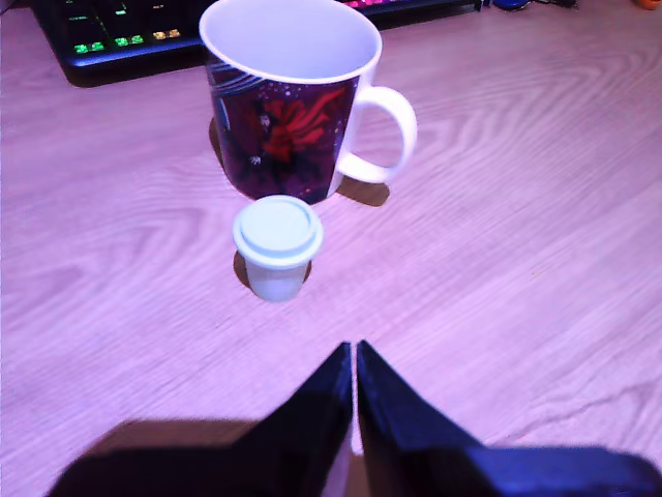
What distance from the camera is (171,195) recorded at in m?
0.248

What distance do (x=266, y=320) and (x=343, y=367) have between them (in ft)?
0.340

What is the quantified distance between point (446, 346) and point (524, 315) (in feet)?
0.155

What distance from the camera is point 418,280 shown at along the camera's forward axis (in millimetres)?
234

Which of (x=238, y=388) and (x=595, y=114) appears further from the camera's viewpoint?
(x=595, y=114)

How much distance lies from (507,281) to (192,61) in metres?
0.255

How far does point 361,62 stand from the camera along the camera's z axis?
0.229m

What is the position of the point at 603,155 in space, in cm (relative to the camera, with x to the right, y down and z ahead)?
(18.5, -6.6, 32.2)

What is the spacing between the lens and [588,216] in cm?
28.0

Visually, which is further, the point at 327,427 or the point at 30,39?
the point at 30,39

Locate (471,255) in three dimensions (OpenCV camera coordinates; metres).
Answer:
(0.073, 0.002, 0.249)

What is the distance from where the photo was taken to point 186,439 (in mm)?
174

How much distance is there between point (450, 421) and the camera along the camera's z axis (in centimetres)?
8.4

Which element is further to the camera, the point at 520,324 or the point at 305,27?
the point at 305,27

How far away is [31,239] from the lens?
219 mm

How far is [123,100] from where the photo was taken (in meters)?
0.292

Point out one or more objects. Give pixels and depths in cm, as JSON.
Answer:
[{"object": "dark red-and-purple ceramic coffee cup", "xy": [295, 136], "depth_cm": 21.3}]

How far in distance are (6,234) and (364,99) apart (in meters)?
0.178
